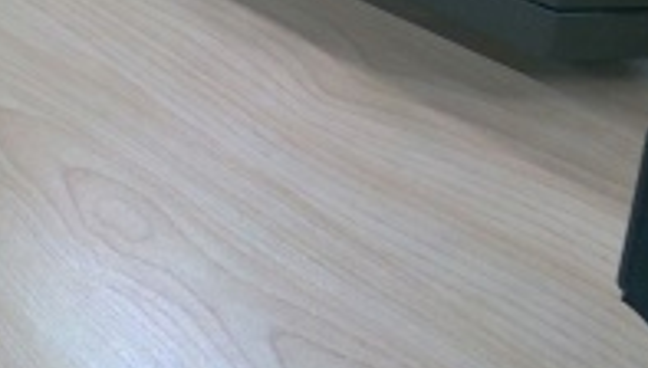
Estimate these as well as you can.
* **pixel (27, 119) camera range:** 20.2 cm.
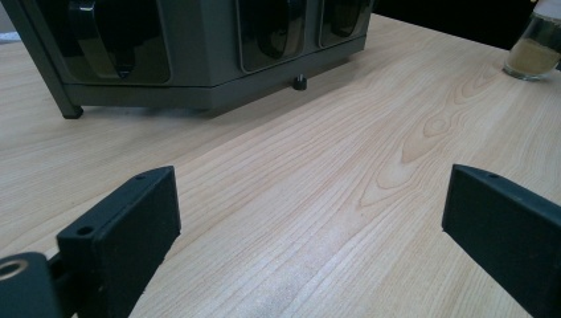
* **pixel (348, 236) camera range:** 16.7 cm.
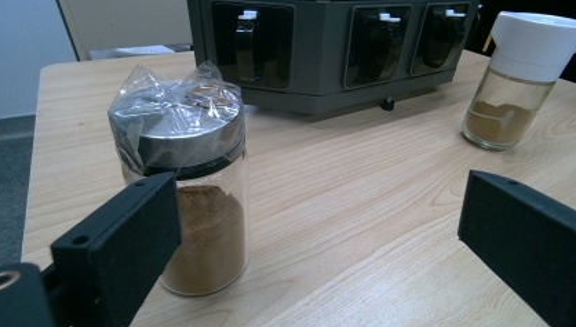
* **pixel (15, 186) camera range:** 115.4 cm.
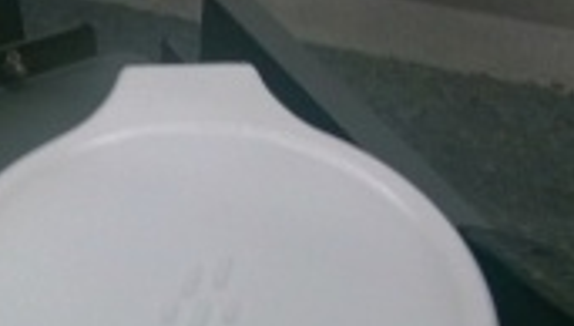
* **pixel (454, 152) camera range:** 146.9 cm.
